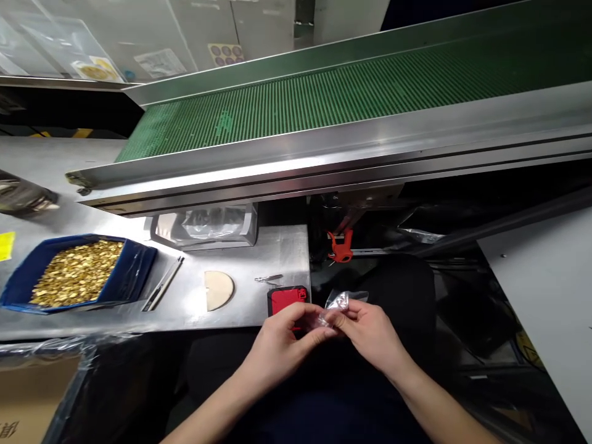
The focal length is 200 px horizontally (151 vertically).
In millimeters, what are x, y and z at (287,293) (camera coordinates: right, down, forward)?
(-16, 184, 384)

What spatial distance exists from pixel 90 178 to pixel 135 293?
0.958ft

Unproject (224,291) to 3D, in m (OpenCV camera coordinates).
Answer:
(-0.144, 0.188, 0.414)

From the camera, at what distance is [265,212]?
58.9 centimetres

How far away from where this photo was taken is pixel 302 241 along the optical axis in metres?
0.49

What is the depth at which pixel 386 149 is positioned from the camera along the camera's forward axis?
0.24 metres

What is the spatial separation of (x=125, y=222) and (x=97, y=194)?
0.24m

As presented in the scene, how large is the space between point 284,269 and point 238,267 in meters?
0.11

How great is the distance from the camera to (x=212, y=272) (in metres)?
0.43

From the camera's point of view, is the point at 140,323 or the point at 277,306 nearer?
the point at 277,306

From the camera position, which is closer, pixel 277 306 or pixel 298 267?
pixel 277 306

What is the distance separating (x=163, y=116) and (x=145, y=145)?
0.12 meters

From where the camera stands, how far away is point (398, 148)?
0.23 meters

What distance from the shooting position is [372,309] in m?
0.28

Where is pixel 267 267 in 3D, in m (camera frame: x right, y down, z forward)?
(-0.064, 0.137, 0.456)

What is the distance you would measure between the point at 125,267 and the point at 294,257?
322mm

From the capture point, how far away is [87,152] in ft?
2.09

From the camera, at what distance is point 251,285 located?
16.91 inches

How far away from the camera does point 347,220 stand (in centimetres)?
46.2

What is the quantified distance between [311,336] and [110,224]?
0.58 m
